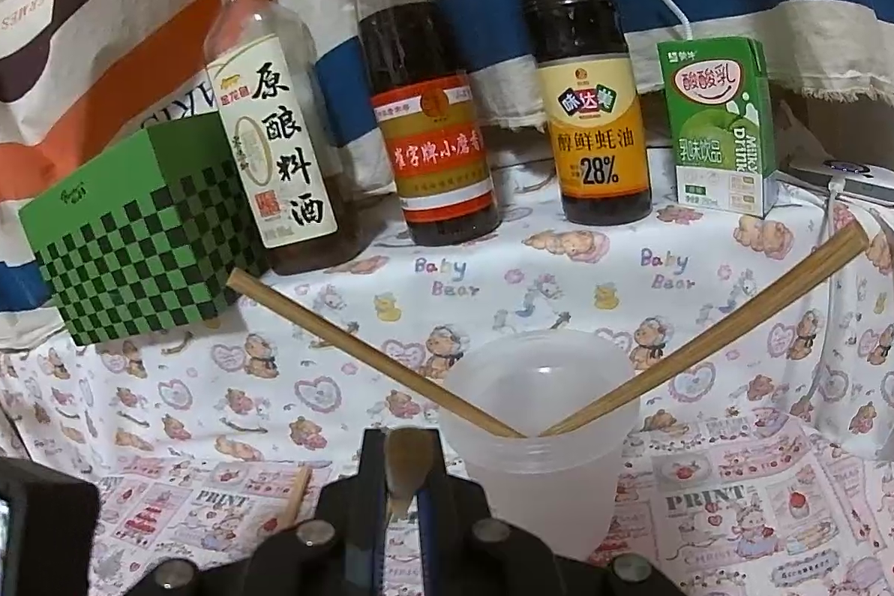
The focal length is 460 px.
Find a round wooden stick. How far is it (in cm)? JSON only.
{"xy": [241, 279], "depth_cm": 16.1}
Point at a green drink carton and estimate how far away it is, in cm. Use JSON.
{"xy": [715, 79], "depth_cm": 18.9}
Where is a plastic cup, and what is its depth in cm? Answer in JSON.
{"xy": [553, 486], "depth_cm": 17.9}
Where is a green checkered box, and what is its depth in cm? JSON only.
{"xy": [136, 242], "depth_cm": 26.4}
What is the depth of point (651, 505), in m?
0.23
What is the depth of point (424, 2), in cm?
22.8
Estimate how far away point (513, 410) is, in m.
0.22
